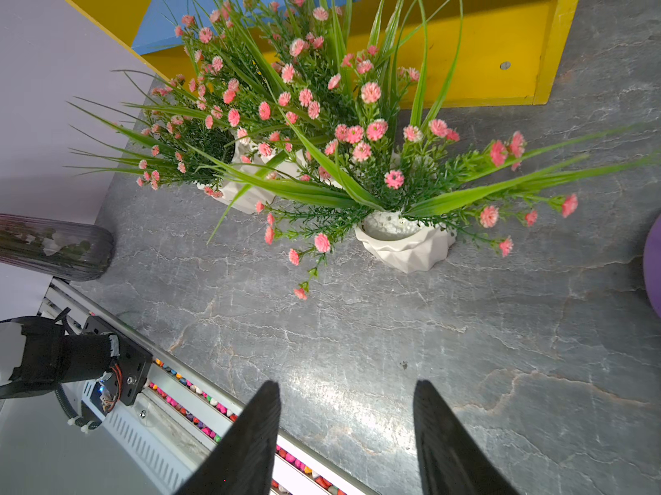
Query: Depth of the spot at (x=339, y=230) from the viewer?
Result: 17.7 centimetres from the camera.
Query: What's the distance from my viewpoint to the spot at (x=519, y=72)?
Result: Maybe 26.7 centimetres.
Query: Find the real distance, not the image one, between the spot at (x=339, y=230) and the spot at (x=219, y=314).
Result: My estimate is 28.2 centimetres.
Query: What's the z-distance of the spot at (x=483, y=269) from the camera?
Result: The depth is 25.2 centimetres.
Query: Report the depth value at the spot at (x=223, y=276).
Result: Roughly 40.3 centimetres.
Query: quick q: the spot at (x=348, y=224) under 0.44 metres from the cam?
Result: yes
